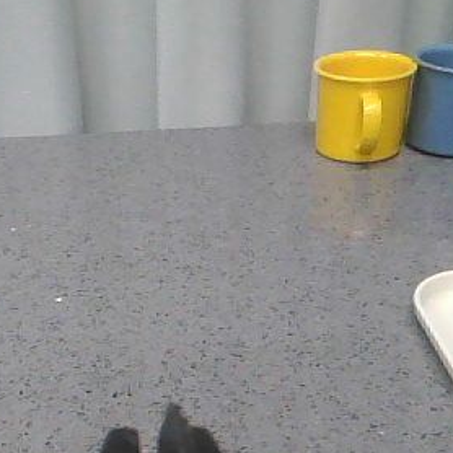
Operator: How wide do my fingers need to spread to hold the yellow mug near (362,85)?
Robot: Just about 0.066 m.
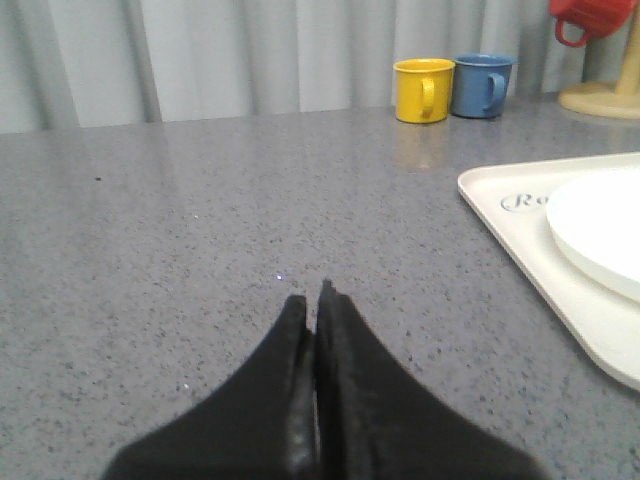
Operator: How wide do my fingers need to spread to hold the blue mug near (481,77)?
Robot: Just about 0.065 m.
